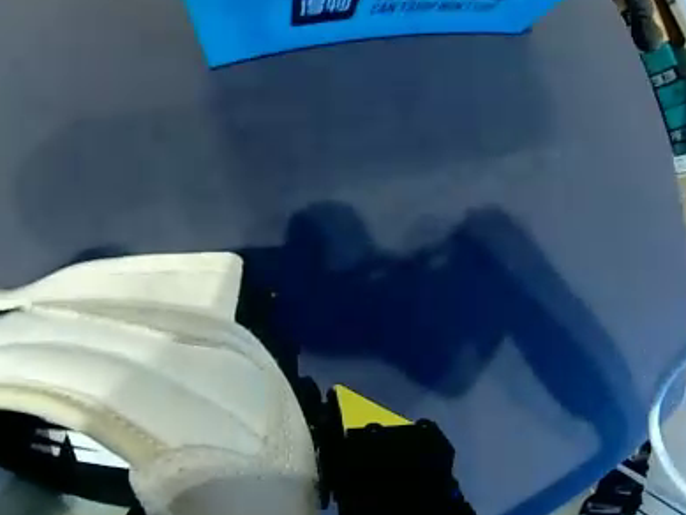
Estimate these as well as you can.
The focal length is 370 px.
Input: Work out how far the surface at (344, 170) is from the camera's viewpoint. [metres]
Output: 0.323
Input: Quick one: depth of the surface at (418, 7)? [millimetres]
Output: 278
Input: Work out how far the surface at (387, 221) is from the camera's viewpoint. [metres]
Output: 0.331
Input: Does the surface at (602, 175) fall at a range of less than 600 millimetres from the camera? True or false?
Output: true
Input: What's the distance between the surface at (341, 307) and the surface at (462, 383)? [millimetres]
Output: 151
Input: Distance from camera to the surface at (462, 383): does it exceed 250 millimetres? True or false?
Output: true
